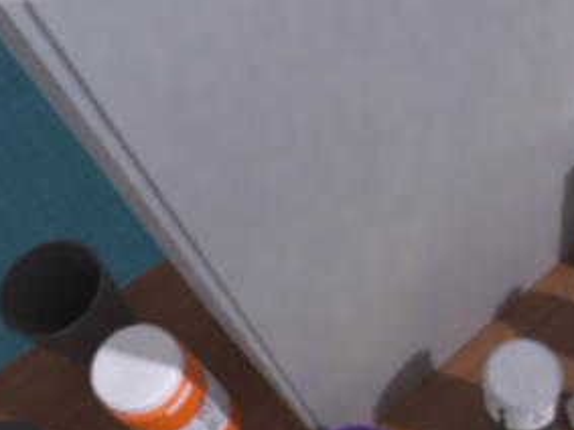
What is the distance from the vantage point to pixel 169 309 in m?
0.809

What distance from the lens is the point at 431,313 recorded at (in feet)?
2.075

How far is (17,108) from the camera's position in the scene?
80.73 inches

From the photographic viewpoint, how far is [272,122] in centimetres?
38.1

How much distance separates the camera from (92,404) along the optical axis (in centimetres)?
77.9

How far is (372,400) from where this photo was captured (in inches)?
26.44

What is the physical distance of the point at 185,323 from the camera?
0.797m

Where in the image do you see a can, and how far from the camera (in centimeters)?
(522, 398), 55.5 centimeters

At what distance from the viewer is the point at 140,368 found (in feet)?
2.028
